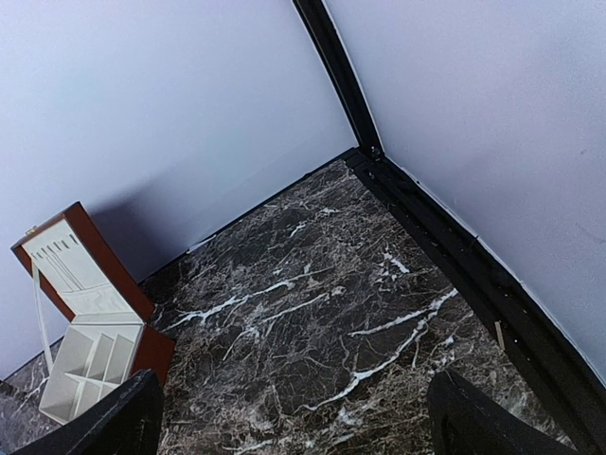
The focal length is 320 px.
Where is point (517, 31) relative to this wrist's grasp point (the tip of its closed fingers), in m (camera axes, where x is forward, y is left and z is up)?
(0.047, -0.137, 0.172)

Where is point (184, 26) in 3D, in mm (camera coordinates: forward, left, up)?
(355, 146, 267)

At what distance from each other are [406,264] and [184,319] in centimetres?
31.0

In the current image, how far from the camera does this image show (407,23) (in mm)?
244

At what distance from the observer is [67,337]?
0.444 meters

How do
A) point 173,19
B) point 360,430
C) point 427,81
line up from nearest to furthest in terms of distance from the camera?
1. point 360,430
2. point 427,81
3. point 173,19

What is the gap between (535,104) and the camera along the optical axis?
0.540ft

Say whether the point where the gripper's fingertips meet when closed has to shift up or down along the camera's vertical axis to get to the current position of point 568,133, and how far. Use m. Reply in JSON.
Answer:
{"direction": "up", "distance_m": 0.112}

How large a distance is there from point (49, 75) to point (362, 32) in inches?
16.49

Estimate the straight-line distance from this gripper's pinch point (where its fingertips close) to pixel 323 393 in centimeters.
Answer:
22.0

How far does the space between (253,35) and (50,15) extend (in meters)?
0.288

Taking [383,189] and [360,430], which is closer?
[360,430]

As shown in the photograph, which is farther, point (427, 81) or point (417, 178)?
point (417, 178)

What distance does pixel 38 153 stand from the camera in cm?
37.7

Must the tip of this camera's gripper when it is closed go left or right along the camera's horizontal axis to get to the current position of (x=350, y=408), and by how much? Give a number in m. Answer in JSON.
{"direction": "right", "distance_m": 0.051}

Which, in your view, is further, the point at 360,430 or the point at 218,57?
the point at 218,57

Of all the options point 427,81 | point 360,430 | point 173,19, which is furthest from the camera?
point 173,19

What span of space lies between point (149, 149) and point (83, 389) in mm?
378

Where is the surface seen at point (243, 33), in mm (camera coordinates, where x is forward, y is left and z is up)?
(387, 69, 266)

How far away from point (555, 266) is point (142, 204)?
553mm

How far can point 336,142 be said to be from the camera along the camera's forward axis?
20.89 inches

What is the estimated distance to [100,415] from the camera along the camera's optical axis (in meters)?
0.063

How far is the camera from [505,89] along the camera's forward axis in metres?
0.186

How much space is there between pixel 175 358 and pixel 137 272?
233 millimetres

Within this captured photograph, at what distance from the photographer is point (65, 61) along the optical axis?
1.060 ft

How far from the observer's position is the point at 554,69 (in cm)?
13.2

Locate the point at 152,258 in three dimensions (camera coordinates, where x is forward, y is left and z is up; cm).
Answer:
(55.2, 25.8, -5.5)
